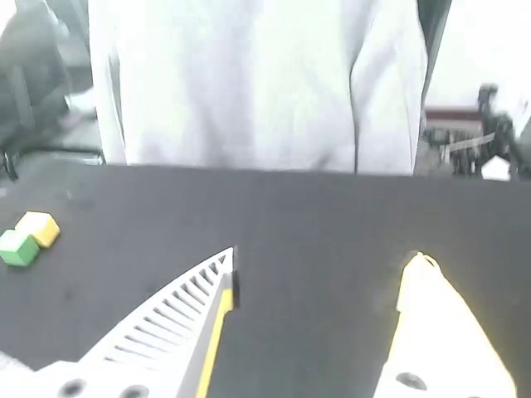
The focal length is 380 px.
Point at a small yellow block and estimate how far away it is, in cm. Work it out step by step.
Pixel: (38, 228)
Endpoints: (32, 236), (48, 213)
Size in pixels = √((48 − 32)² + (236 − 213)²) = 28 px
True size ≈ 3.7 cm
Depth = focal length × true size ÷ size in pixels = 380 × 3.7 ÷ 28 = 50.2 cm
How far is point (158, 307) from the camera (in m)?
0.098
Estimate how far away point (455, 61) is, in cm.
156.8
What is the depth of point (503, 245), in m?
0.450
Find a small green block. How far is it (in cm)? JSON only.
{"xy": [17, 247], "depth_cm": 47.0}
